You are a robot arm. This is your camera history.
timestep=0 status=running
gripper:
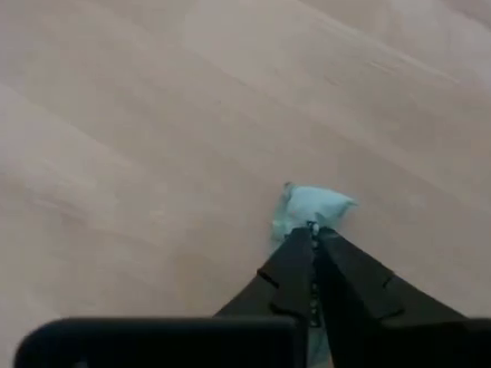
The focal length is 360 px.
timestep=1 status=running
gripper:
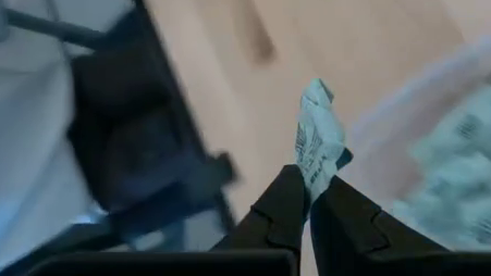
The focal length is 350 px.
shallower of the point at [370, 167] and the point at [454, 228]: the point at [454, 228]
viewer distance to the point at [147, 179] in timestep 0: 12.1cm
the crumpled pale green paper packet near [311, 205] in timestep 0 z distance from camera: 11.4cm
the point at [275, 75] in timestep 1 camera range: 22.3cm
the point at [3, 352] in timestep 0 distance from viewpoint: 10.5cm
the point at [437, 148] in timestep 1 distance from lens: 16.7cm
